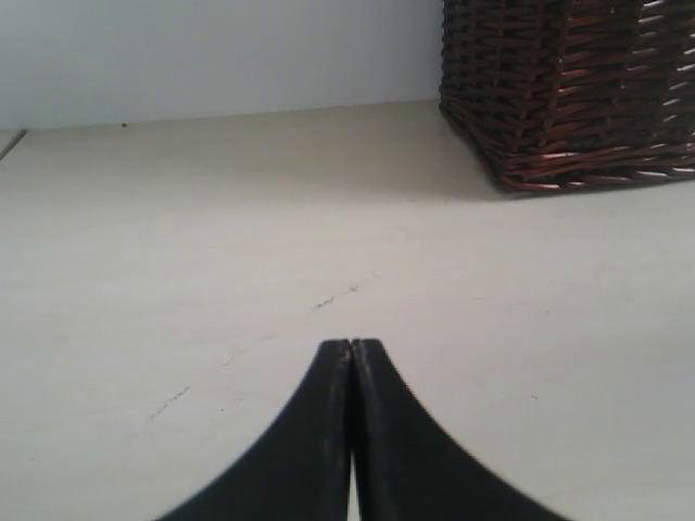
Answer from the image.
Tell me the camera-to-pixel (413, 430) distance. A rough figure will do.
Roughly 8 cm.
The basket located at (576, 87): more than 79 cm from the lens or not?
No.
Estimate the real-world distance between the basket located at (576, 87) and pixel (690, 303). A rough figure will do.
Roughly 18 cm.
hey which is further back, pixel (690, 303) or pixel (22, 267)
Pixel (22, 267).
